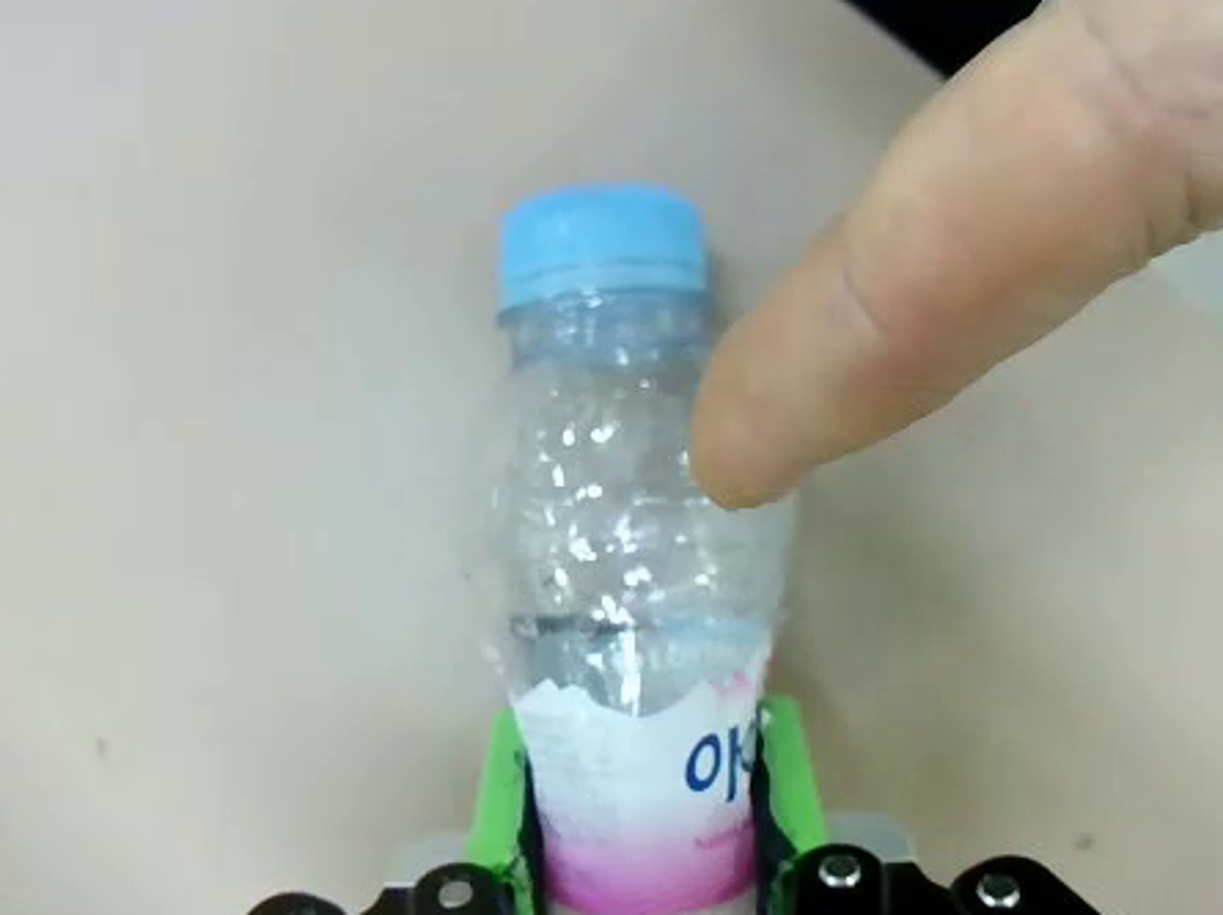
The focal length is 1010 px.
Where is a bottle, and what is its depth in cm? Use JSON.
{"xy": [633, 594], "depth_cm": 12.0}
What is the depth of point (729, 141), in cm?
17.3
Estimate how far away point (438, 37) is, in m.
0.173
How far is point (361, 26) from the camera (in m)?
0.174
